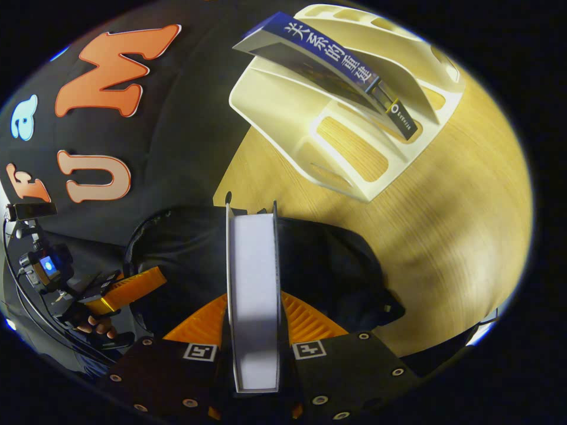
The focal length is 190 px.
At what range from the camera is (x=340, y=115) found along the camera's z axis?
292mm

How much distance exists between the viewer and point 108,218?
0.585m

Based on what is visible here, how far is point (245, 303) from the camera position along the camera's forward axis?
0.106 meters

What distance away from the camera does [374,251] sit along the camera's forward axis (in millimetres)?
232

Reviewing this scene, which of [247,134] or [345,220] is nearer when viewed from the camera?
[345,220]

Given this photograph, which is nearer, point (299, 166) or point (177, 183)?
point (299, 166)

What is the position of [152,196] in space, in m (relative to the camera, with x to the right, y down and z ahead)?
(-0.531, -0.081, 0.633)

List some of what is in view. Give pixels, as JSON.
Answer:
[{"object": "black schoolbag", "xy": [329, 272]}]

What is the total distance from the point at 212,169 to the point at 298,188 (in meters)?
0.456

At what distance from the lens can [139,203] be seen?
2.048ft

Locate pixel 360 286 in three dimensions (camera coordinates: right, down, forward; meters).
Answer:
(0.097, 0.098, 0.199)

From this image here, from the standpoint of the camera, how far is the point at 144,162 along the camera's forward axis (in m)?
0.488

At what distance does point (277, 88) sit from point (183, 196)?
65.5 centimetres

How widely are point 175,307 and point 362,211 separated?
0.282 metres

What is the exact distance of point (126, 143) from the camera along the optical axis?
1.264 ft

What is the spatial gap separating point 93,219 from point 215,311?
92.4 centimetres

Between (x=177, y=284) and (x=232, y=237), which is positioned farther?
(x=177, y=284)

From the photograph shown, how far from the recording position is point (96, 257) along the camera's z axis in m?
0.606
